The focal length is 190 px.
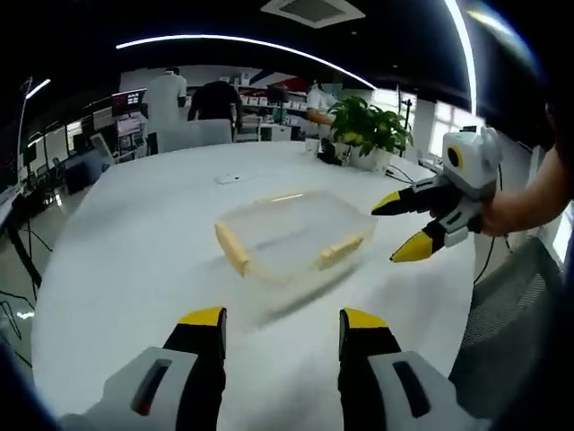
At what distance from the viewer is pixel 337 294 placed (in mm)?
208

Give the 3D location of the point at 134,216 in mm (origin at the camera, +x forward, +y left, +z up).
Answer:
(298, 303, 12)

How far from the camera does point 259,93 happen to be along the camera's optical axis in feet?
17.096

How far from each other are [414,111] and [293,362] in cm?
674.8

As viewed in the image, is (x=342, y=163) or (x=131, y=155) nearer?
(x=342, y=163)

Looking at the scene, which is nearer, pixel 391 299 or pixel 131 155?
pixel 391 299

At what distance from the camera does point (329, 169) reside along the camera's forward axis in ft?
2.216

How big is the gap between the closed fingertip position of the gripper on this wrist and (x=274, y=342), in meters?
0.069

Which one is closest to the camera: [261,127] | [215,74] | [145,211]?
[145,211]

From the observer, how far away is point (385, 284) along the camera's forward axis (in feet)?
0.735

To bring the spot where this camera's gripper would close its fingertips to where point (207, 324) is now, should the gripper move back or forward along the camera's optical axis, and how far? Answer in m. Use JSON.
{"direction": "back", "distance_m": 0.047}

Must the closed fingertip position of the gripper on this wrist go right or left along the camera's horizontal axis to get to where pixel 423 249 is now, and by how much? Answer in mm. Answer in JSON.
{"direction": "right", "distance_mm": 147}

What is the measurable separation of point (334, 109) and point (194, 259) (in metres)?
0.801

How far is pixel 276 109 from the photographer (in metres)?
4.036

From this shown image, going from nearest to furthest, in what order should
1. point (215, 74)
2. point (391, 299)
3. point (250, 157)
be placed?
point (391, 299)
point (250, 157)
point (215, 74)

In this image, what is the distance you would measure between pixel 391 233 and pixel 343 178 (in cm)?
31.6

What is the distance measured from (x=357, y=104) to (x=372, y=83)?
6337mm

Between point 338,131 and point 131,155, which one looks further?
point 131,155

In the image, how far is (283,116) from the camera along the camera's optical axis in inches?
161.30

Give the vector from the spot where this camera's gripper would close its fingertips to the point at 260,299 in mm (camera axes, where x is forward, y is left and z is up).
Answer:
(71, 23, -33)

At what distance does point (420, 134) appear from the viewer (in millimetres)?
4167

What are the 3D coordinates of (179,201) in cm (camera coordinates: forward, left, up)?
(36.4, 22.3, 4.5)

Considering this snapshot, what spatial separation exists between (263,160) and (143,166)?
1.657 feet

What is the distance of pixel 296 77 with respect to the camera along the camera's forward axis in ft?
17.165

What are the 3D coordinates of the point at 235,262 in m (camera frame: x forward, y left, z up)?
(0.158, 0.041, -0.034)

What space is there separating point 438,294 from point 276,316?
0.802ft

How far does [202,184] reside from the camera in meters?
0.449
